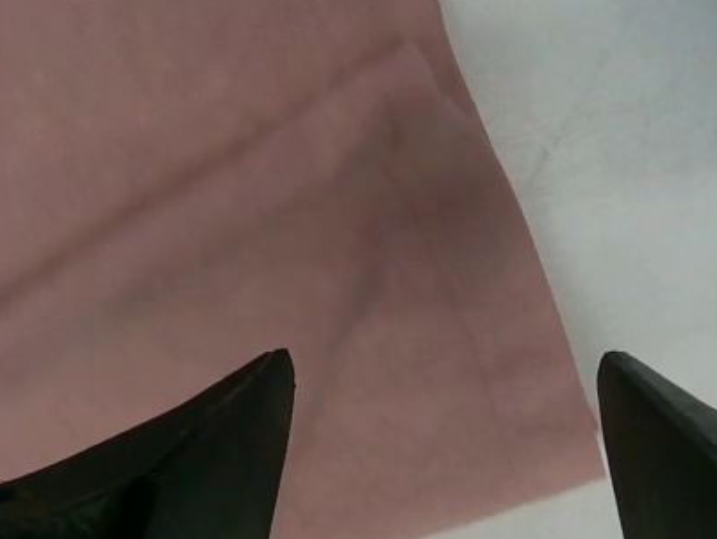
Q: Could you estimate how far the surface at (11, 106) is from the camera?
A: roughly 17.1 cm
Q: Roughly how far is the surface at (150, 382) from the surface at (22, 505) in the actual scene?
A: roughly 12.6 cm
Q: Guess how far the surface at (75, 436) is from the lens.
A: roughly 20.3 cm
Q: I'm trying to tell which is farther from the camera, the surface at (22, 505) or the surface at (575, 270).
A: the surface at (575, 270)
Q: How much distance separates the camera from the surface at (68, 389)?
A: roughly 19.7 cm
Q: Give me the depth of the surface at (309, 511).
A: roughly 21.9 cm
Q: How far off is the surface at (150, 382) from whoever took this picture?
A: roughly 19.8 cm
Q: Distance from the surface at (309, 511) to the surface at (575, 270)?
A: roughly 10.9 cm
